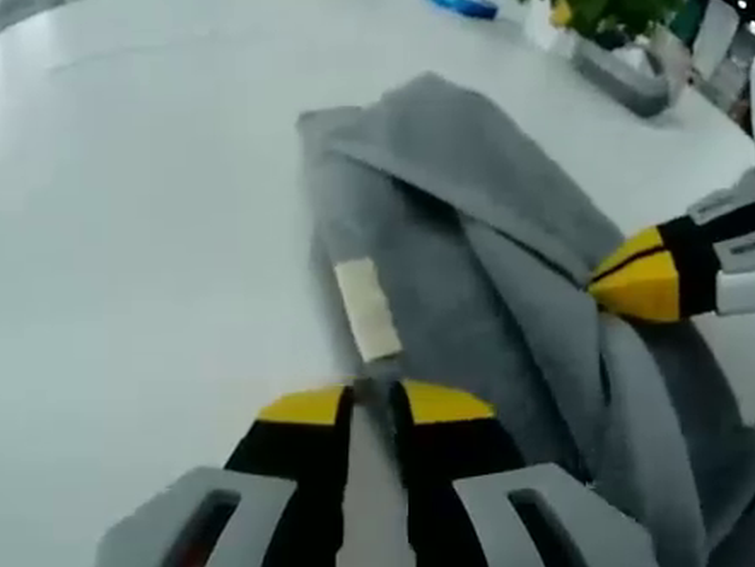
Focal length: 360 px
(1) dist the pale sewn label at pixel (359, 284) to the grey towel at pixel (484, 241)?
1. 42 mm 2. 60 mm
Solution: 2.
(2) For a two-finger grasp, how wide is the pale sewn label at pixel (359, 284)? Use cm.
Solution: 1.6 cm.
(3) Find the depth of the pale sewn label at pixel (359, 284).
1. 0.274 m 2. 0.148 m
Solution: 2.
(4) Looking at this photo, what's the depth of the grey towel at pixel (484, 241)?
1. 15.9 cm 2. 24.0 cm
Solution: 1.
